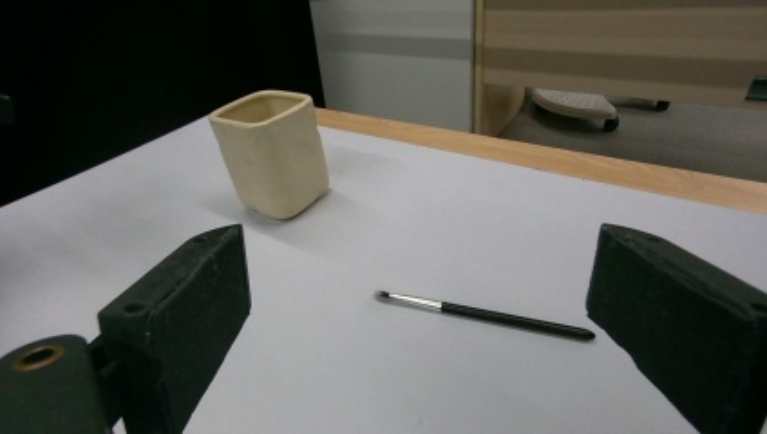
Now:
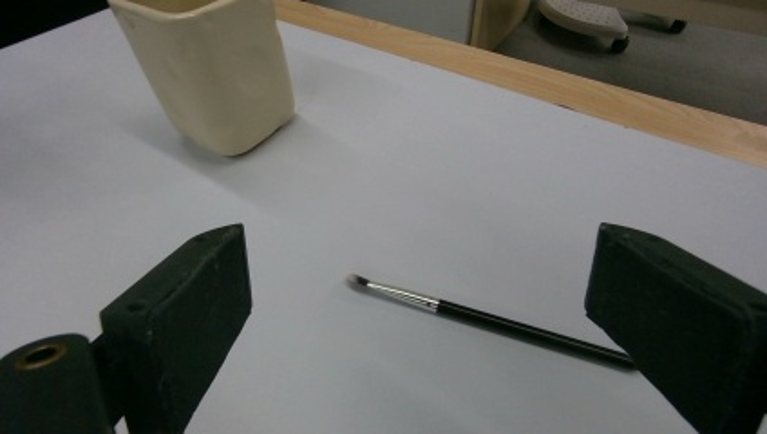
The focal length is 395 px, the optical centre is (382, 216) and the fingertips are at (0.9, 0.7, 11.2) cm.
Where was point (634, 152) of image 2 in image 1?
[591, 196]
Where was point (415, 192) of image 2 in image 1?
[424, 234]
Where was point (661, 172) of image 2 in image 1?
[612, 208]
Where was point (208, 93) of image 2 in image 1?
[272, 173]
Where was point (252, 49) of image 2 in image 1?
[302, 143]
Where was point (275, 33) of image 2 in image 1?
[317, 132]
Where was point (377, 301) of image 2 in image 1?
[398, 307]
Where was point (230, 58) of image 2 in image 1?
[288, 149]
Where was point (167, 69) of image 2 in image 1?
[244, 159]
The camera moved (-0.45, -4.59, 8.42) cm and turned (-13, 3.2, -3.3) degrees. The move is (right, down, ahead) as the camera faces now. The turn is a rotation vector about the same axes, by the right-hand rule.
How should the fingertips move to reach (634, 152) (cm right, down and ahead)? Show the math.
Same point in image 1: (591, 196)
Lens distortion: small
With the camera's turn undone = (591, 196) rotated by (13, -3.2, 3.3) degrees = (573, 117)
Shift in x = 573 - 634 = -61 px
Pixels from centre = 573 - 382 = 191 px
Depth = (focal length * move right - pixels from centre * move ahead) / shift = (395 * (-0.45) - 191 * 8.42) / (-61) = (-177.75 - 1608.22) / (-61) = -1785.97 / (-61) = 29.3 cm
Right of the camera = (x - centre x) * depth / focal length = (634 - 382) * 29.3 / 395 = 18.7 cm
Down from the camera = (y - centre y) * depth / focal length = (152 - 216) * 29.3 / 395 = -4.7 cm
From the fingertips = (right, down, depth) - fingertips = (18.7, -4.7, 29.3) - (0.9, 0.7, 11.2) = (17.8, -5.4, 18.1) cm
Between the fingers? no
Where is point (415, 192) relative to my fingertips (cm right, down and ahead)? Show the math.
Same point in image 1: (424, 234)
Lens distortion: small
With the camera's turn undone = (424, 234) rotated by (13, -3.2, 3.3) degrees = (404, 146)
Shift in y = 146 - 192 = -46 px
Pixels from centre = 146 - 216 = -70 px
Depth = (focal length * move down - pixels from centre * move ahead) / shift = (395 * (-4.59) - (-70) * 8.42) / (-46) = (-1813.05 - (-589.4)) / (-46) = -1223.65 / (-46) = 26.6 cm
Right of the camera = (x - centre x) * depth / focal length = (415 - 382) * 26.6 / 395 = 2.2 cm
Down from the camera = (y - centre y) * depth / focal length = (192 - 216) * 26.6 / 395 = -1.6 cm
From the fingertips = (right, down, depth) - fingertips = (2.2, -1.6, 26.6) - (0.9, 0.7, 11.2) = (1.3, -2.3, 15.4) cm
Between the fingers? no
